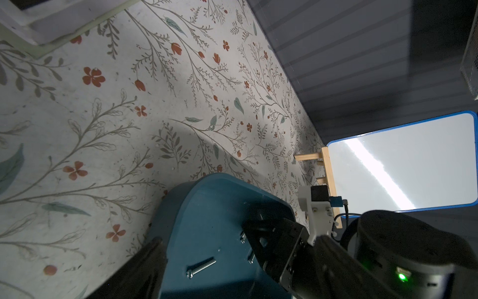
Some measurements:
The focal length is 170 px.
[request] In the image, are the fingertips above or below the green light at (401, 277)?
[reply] above
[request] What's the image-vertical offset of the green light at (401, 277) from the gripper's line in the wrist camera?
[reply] 0.038 m down
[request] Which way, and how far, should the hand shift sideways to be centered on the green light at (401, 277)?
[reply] 0.113 m right
